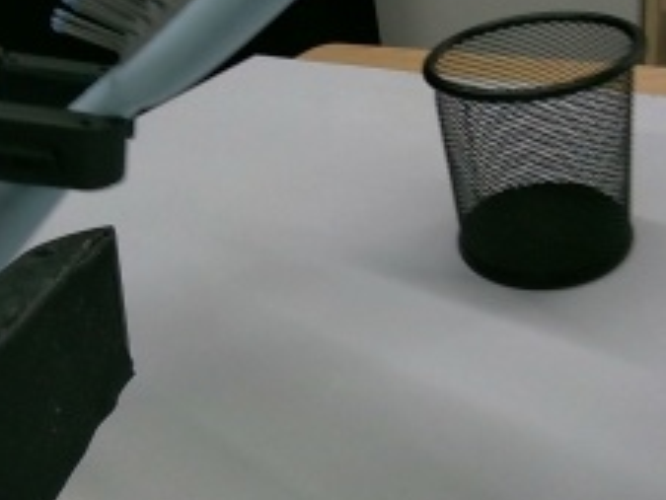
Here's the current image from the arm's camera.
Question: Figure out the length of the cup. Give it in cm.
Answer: I'd say 12.6 centimetres.

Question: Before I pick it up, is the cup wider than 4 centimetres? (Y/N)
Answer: Y

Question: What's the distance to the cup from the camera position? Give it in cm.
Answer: I'd estimate 25.8 centimetres.

